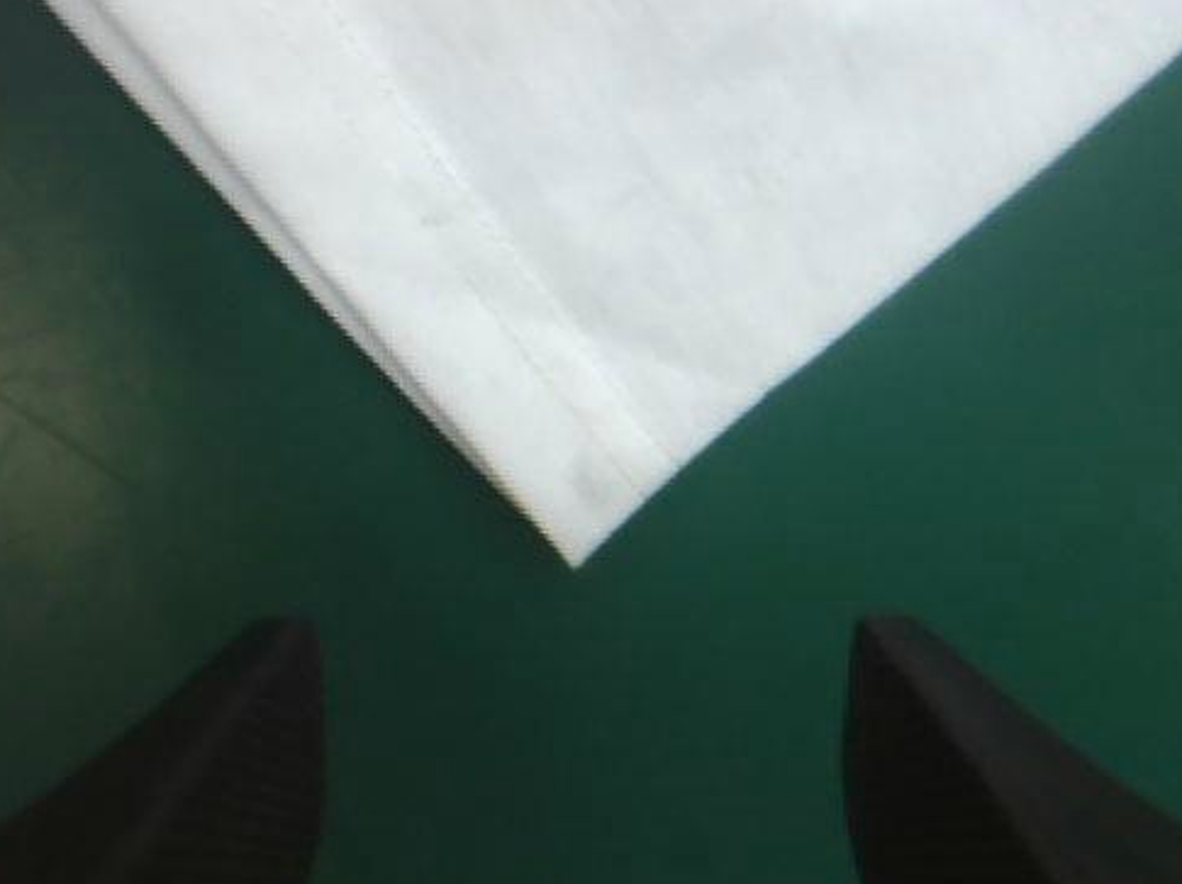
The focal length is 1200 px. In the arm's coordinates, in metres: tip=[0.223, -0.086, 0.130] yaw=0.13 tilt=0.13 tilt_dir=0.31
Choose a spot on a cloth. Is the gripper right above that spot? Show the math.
Cloth: pixel (595, 135)
Going straight down, the gripper lands at: (548, 513)
Offset right in the image ≈ 0.007 m
Offset up in the image ≈ 0.049 m
Image right, in the arm's axes = (cos(yaw), sin(yaw)) = (cos(0.13), sin(0.13)) = (0.992, 0.130)
Image up, in the arm's axes = (-sin(yaw), cos(yaw)) = (-0.130, 0.992)
Move = offset right · image right + offset up · image up = 0.007 · (0.992, 0.130) + 0.049 · (-0.130, 0.992) = (0.001, 0.050) m
New position = tip + move = (0.223, -0.086) + (0.001, 0.050) = (0.224, -0.036) m
Length of the move = √(0.001² + 0.050²) = 0.050 m
Lined up (within 0.02 m)? 0.050 ≥ 0.02, so no
